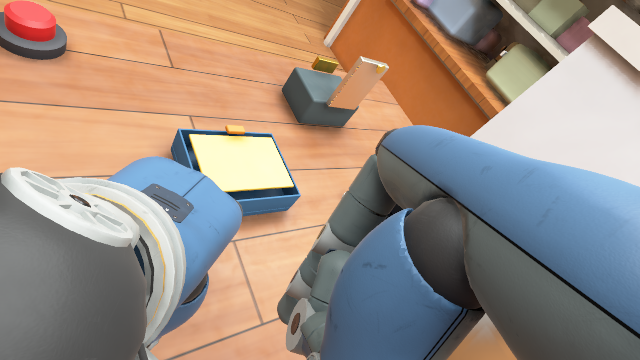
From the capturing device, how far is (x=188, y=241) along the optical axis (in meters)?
0.216

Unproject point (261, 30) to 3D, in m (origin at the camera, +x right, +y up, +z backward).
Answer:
(-0.426, 1.087, -2.520)

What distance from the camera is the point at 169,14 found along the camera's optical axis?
6.664ft

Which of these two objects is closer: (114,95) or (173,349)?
(173,349)

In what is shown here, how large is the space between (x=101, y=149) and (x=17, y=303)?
1.534ft

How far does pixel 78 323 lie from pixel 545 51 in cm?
308.4

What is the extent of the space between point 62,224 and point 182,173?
223 mm

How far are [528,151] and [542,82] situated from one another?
0.192 meters

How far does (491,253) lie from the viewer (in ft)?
0.298

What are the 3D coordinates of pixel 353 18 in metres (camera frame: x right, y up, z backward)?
(0.268, 1.294, -2.775)

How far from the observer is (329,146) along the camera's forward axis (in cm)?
75.7

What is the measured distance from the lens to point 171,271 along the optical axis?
15.9 cm

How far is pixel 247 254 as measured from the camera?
0.490m

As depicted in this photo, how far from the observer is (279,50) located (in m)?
2.486

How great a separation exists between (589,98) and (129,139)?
41.23 inches

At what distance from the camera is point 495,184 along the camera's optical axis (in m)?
0.102

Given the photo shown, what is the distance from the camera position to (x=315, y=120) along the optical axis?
0.756m

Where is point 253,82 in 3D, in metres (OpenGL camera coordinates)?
(-0.143, 0.210, -0.747)

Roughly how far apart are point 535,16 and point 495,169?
267.7 cm

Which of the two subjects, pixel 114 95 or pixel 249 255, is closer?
pixel 249 255

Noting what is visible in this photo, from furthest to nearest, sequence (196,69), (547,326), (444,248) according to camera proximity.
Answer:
(196,69)
(444,248)
(547,326)

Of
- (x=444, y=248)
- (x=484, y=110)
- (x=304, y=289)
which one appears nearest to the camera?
(x=444, y=248)

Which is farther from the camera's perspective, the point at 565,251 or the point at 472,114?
the point at 472,114
